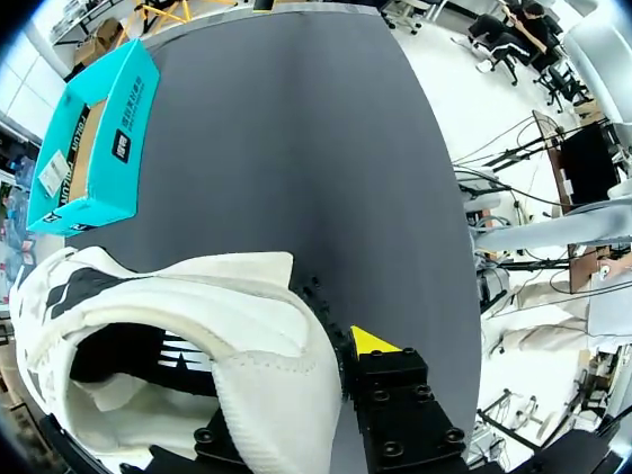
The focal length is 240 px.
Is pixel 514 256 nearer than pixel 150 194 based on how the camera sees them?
No

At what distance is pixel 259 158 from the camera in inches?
16.51

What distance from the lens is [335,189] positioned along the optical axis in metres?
0.424

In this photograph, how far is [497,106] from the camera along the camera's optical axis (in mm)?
1484

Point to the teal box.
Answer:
(97, 143)

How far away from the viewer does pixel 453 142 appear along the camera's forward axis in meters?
1.332

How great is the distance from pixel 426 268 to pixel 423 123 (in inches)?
12.94

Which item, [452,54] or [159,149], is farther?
[452,54]

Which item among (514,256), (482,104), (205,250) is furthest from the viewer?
(482,104)

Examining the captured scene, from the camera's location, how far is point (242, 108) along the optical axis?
16.88 inches

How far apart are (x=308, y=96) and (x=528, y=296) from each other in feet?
4.969

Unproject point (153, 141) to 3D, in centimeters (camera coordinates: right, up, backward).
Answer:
(-36.1, 20.9, -40.4)

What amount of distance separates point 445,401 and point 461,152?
1.509 m

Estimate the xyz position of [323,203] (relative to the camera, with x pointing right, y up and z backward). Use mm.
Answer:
(14, 60, -419)

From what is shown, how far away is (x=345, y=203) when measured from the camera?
42.3cm

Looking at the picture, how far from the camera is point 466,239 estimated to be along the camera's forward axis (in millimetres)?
439

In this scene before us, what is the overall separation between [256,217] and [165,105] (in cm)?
37.8

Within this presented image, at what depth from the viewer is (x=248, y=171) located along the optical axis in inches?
16.31
